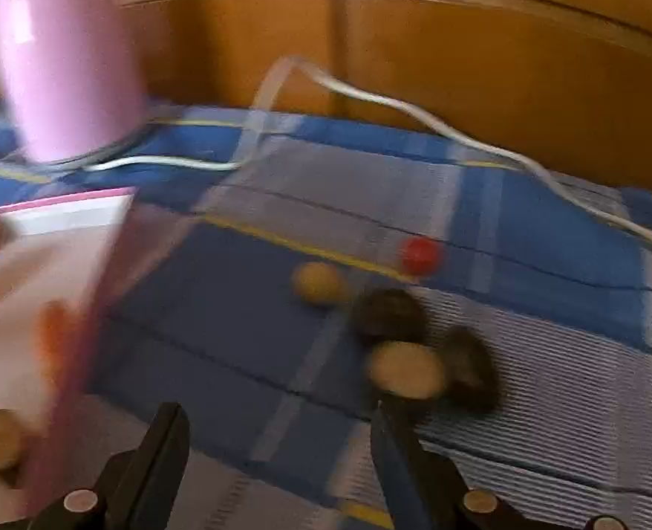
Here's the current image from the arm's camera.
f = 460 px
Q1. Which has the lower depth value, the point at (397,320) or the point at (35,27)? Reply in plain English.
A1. The point at (397,320) is nearer the lens.

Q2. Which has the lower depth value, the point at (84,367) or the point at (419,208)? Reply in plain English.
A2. The point at (84,367) is nearer the lens.

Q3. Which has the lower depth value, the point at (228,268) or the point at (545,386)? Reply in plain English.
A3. The point at (545,386) is nearer the lens.

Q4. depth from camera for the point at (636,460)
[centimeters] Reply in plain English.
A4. I'd estimate 18.9 centimetres.

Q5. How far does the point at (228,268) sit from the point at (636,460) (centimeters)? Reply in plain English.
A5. That's roughly 27.7 centimetres.

